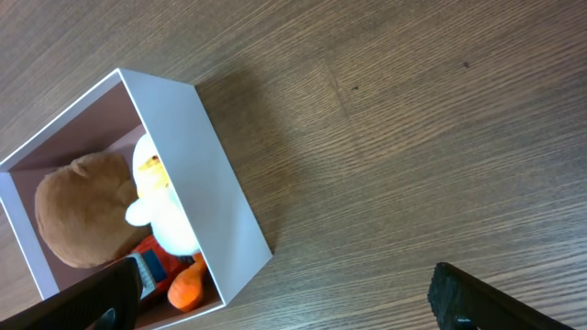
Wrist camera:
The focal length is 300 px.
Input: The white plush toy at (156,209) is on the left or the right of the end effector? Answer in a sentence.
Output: Compared with the jaws, the white plush toy at (156,209) is off to the left.
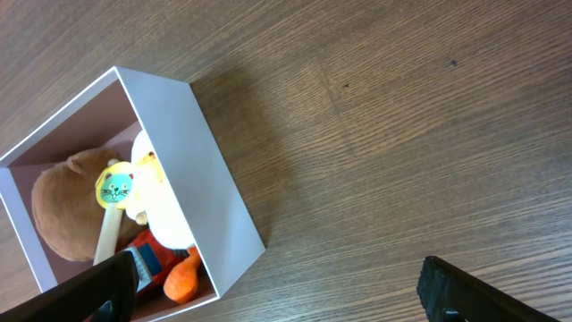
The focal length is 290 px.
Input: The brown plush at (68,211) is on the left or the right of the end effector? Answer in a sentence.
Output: Compared with the jaws, the brown plush at (68,211) is off to the left.
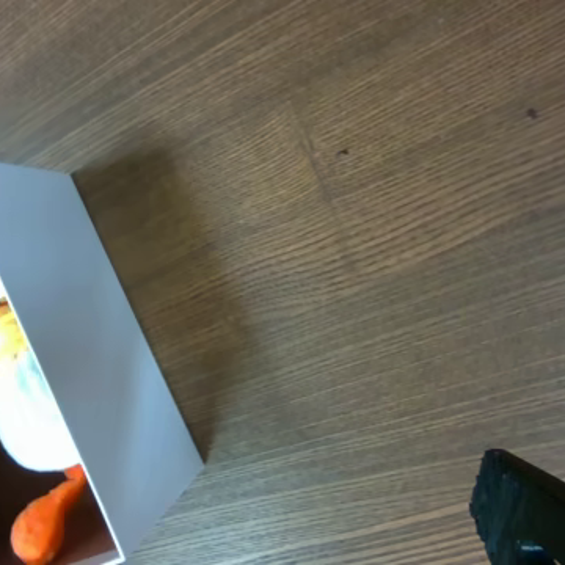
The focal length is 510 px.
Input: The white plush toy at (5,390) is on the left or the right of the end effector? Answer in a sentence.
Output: Compared with the jaws, the white plush toy at (5,390) is off to the left.
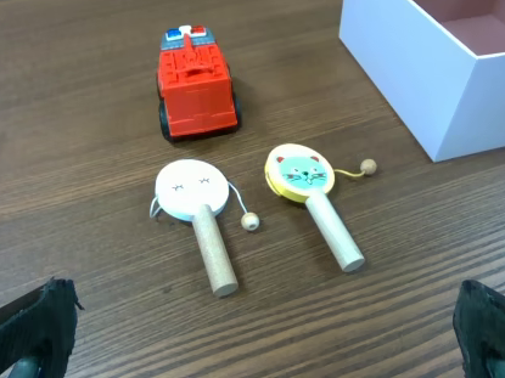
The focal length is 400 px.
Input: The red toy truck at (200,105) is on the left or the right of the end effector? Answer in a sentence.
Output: Compared with the jaws, the red toy truck at (200,105) is off to the left.
